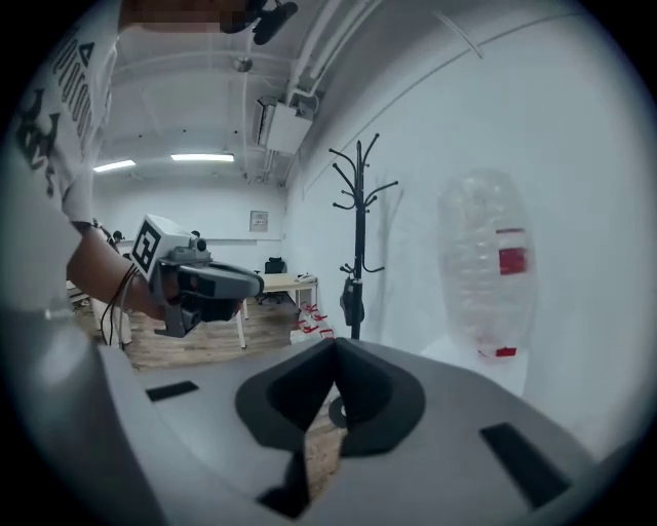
Q: depth of the surface at 261,337
Answer in cm.
A: I'd estimate 180 centimetres.
Q: Let me check the distance from the surface at 226,227 to the surface at 448,262. Answer in cm.
A: About 392 centimetres, straight-line.
Q: Determine whether the surface at 228,153 is located at a distance greater than 400 centimetres from the camera.
A: No.
Q: Say which is more distant from the camera: the surface at 190,196 or the surface at 376,129.
A: Probably the surface at 190,196.
Q: Estimate the distance between the camera and the surface at 448,262. Answer in cm.
A: The depth is 39 centimetres.
Q: What's the depth to the surface at 226,227, in cm?
A: Estimated at 313 centimetres.
Q: distance camera the surface at 322,142
Answer in cm.
A: About 168 centimetres.
Q: Work out how far the surface at 228,153 is from the surface at 376,129. Answer in cm.
A: Roughly 242 centimetres.
